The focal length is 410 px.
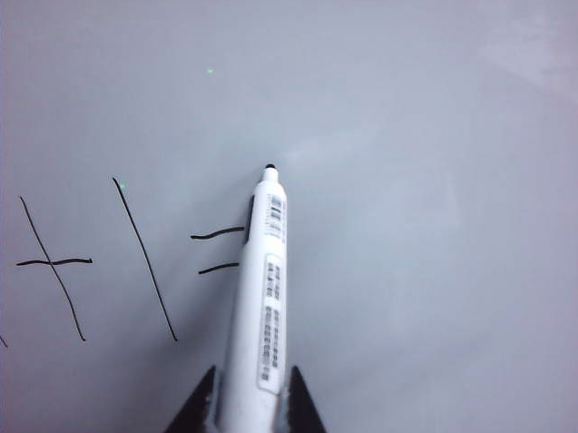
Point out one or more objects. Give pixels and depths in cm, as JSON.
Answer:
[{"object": "marker pen", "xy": [260, 297], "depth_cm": 11.2}]

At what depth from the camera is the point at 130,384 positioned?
29.3 cm

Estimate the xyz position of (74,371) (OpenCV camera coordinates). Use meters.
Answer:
(-0.156, 0.113, 0.305)

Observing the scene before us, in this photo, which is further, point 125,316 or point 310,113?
point 125,316

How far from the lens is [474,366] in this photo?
205 millimetres

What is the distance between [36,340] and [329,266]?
0.765 feet

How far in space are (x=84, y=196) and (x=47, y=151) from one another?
2.9cm

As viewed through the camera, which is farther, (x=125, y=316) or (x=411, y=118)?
(x=125, y=316)

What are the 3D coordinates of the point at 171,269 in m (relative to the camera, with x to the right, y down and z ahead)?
(-0.066, 0.030, 0.233)

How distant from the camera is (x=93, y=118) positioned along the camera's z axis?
0.663 feet

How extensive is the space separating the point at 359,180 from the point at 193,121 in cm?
8.0

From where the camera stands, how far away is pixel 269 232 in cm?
13.5

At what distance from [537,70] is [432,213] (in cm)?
6.5

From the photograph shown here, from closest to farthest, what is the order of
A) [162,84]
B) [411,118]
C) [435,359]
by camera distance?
1. [411,118]
2. [162,84]
3. [435,359]

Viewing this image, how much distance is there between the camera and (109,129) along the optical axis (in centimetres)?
20.3

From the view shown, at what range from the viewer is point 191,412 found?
0.269ft

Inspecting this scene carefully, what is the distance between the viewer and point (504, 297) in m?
0.184

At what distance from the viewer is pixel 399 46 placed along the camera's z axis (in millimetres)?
151
